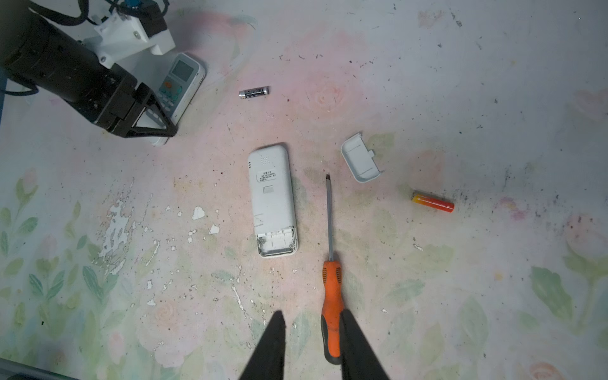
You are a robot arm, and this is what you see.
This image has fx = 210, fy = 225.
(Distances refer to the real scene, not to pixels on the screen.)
[request] What distance is there between the point at (93, 262) and the point at (209, 326)?
[reply] Roughly 9.1in.
[request] The point at (145, 352) — depth?
[reply] Roughly 12.3in.
[request] So how far away from us is the point at (209, 326) in this picture?
[reply] Roughly 11.6in.
[request] Straight-line distance, the point at (347, 350) to the point at (286, 82)?
[reply] Roughly 12.2in.
[request] How far is the point at (347, 350) from where the picture was taken?
[reply] Roughly 2.9in.
[request] In three-dimensional space, how far apart are the point at (145, 352) and the point at (304, 250)?
[reply] Roughly 10.9in.
